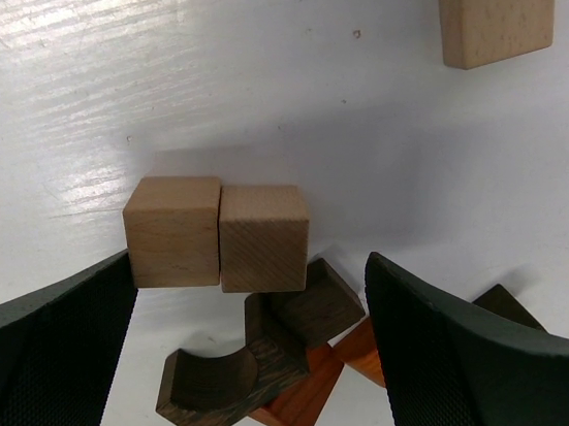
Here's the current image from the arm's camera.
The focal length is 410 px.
Sweeping a sheet leftward across the whole view, which ends up covered last: the reddish-brown block near (291, 415) or the tan block near (171, 211)? Format: JSON -> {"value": "the tan block"}
Scanning the picture left to right like English text, which would you reach first, the tan block near (171, 211) or the reddish-brown block near (291, 415)? Format: JSON -> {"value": "the tan block"}
